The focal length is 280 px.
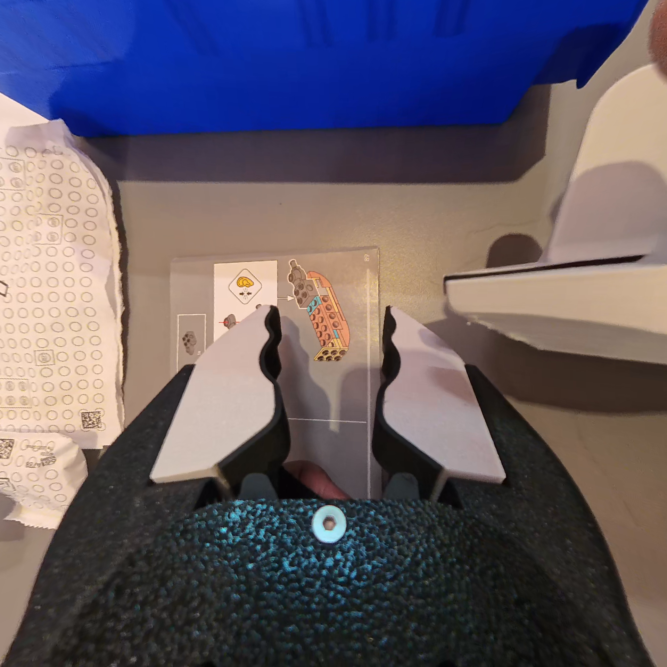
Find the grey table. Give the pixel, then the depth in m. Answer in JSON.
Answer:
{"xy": [288, 216], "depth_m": 0.162}

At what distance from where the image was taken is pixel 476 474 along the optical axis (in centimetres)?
6.1

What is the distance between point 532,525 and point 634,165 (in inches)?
3.39

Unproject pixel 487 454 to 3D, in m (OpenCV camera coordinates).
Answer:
(0.036, 0.028, 0.065)

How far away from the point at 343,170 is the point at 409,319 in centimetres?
10.0

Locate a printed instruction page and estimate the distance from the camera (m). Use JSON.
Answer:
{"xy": [357, 288], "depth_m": 0.154}

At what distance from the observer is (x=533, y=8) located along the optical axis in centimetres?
8.8

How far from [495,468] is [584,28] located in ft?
0.468

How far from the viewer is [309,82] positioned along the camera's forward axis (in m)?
0.125

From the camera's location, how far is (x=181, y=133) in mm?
175

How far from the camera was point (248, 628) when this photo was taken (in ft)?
0.125

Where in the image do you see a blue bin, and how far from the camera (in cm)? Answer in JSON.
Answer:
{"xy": [288, 65], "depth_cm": 11.7}

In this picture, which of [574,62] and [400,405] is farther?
[574,62]

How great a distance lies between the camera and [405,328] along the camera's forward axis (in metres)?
0.108

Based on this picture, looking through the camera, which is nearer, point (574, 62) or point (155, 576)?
point (155, 576)

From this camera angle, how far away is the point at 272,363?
10.2cm

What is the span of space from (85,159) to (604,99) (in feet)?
0.781

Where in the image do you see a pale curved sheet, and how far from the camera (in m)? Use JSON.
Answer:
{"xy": [613, 144], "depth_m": 0.071}

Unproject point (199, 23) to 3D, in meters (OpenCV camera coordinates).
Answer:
(-0.049, -0.113, 0.102)

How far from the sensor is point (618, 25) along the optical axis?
0.091 m

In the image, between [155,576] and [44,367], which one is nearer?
[155,576]
